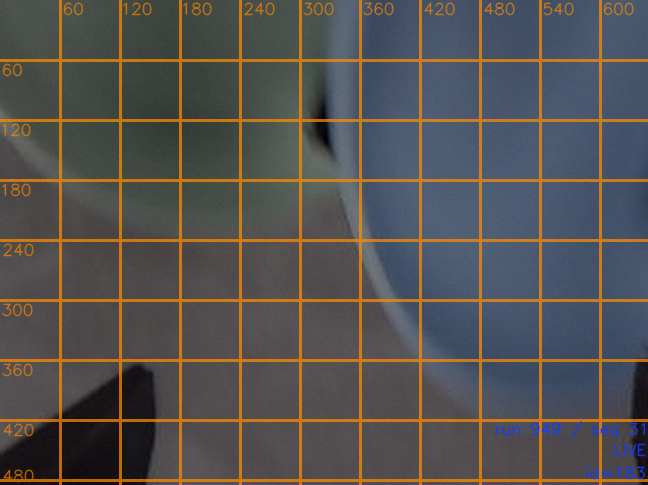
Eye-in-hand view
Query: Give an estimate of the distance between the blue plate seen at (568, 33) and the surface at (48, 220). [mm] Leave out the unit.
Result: 256
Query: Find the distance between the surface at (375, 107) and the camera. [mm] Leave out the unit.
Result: 249
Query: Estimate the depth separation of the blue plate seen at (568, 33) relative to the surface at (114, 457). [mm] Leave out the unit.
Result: 189
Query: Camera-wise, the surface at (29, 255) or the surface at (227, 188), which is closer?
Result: surface at (227, 188)
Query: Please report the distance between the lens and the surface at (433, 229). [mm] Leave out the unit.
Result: 274
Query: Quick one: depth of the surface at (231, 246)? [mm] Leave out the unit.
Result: 415
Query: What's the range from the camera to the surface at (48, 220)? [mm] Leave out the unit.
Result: 451
